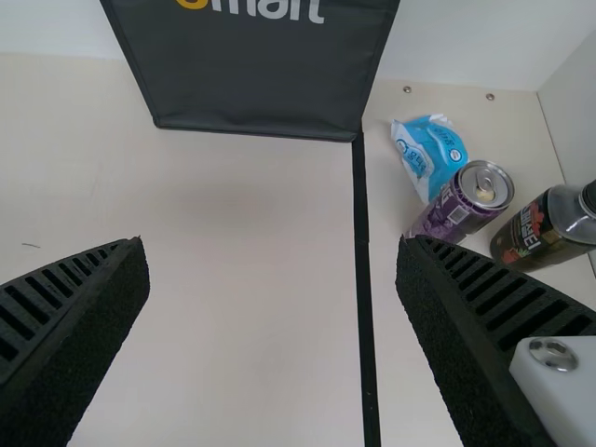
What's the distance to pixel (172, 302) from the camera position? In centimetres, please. about 41.9 centimetres
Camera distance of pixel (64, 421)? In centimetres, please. about 7.0 centimetres
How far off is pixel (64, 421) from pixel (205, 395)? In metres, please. about 0.347 metres
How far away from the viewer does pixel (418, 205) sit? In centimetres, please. about 49.8 centimetres
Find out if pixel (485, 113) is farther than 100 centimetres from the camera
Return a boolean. false
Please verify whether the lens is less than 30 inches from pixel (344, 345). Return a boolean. true
